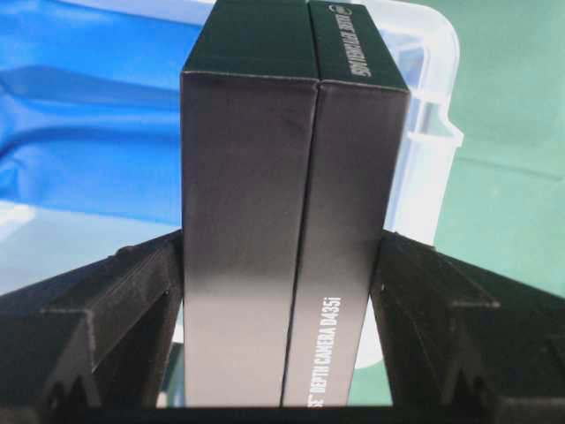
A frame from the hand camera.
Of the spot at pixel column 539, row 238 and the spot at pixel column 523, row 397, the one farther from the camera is the spot at pixel column 539, row 238.
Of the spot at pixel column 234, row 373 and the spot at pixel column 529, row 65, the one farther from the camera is the spot at pixel column 529, row 65.
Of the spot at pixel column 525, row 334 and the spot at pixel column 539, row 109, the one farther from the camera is the spot at pixel column 539, row 109.
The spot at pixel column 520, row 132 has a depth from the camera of 44.9 cm.
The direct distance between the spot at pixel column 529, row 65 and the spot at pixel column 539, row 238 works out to 13.9 cm.
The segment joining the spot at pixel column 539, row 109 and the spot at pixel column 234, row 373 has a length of 37.8 cm.
